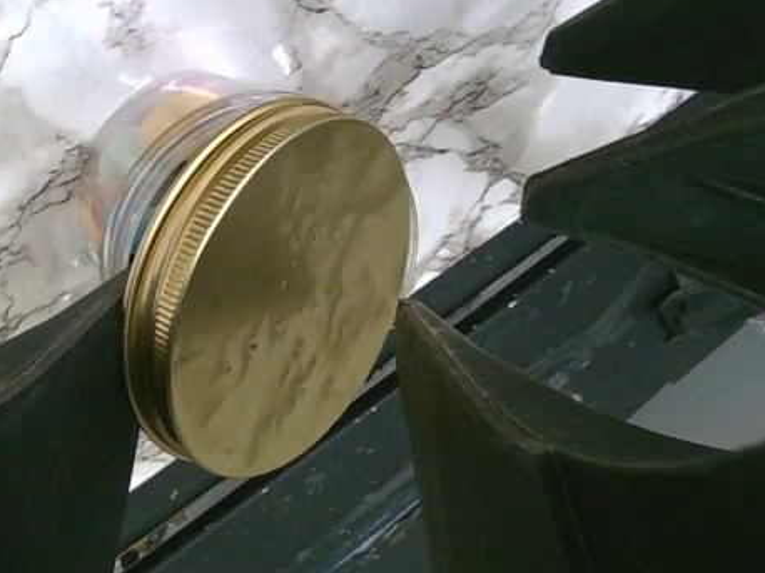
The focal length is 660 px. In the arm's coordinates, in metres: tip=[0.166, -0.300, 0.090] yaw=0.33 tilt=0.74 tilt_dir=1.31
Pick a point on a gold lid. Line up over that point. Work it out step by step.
Gold lid: at (273, 261)
Going straight down, the gripper lands at: (265, 317)
Offset right in the picture ≈ -0.003 m
Offset up in the picture ≈ 0.017 m
Picture right, in the arm's axes = (cos(yaw), sin(yaw)) = (cos(0.33), sin(0.33)) = (0.946, 0.324)
Picture up, in the arm's axes = (-sin(yaw), cos(yaw)) = (-0.324, 0.946)
Move = offset right × picture right + offset up × picture up = -0.003 × (0.946, 0.324) + 0.017 × (-0.324, 0.946) = (-0.008, 0.015) m
Goal = tip + move = (0.166, -0.300) + (-0.008, 0.015) = (0.158, -0.285) m
Distance to move = √((-0.008)² + 0.015²) = 0.017 m
Lined up before moving (within 0.02 m)? 0.017 < 0.02, so yes
